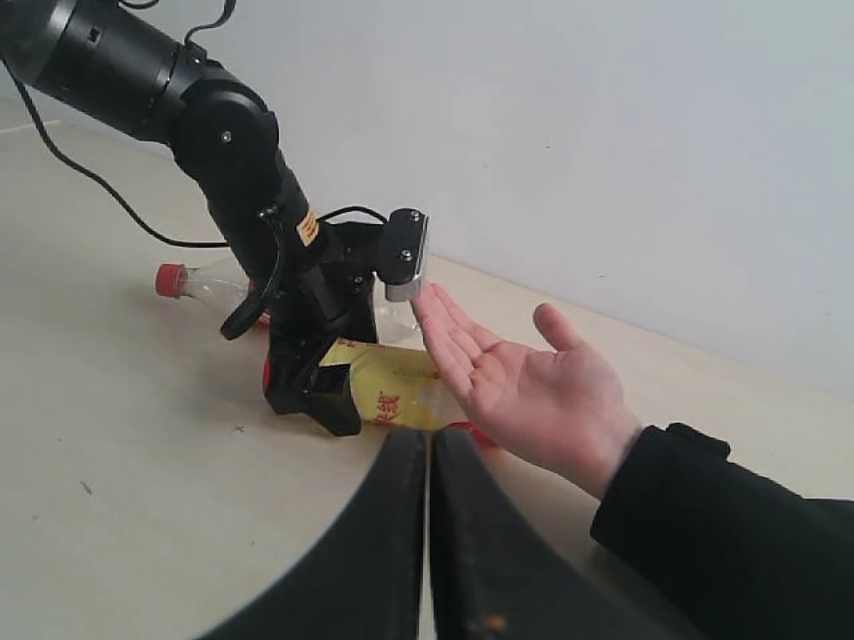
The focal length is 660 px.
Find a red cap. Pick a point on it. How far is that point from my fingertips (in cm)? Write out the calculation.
Where the fingertips would meet: pixel (433, 479), depth ≈ 12.0 cm
Red cap: pixel (170, 274), depth ≈ 60.2 cm
Ahead = object depth − fingertip depth = 60.2 − 12.0 = 48.2 cm
Right of the fingertips ≈ -23.4 cm
Down from the fingertips ≈ -5.2 cm
Distance = √(ahead² + right² + down²) = √(48.2² + (-23.4)² + (-5.2)²) = 53.8 cm
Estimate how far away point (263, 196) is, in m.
0.398
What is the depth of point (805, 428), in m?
0.616
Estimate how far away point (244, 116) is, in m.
0.364
